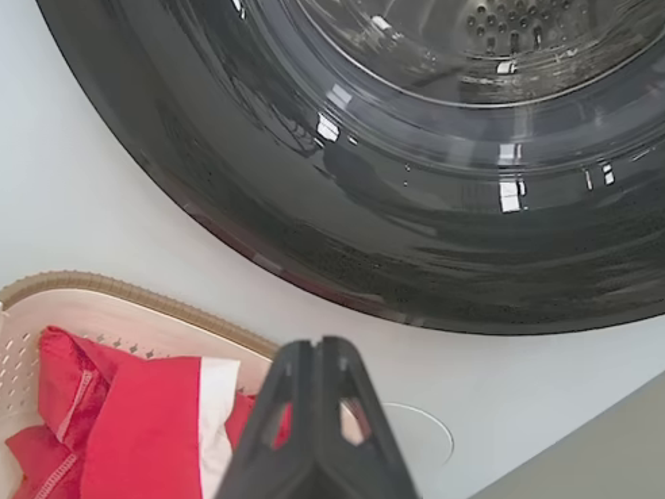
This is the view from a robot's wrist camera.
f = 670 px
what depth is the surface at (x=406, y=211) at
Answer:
Looks like 38.9 centimetres.
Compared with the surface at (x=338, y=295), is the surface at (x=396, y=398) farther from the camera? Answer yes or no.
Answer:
Yes
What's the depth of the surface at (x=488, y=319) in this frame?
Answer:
About 41.3 centimetres.
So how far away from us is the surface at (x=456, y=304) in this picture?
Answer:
The camera is 40.7 centimetres from the surface at (x=456, y=304).
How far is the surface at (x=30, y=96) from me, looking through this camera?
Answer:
Depth: 39.2 centimetres.
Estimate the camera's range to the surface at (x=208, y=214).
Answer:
Maybe 39.3 centimetres.
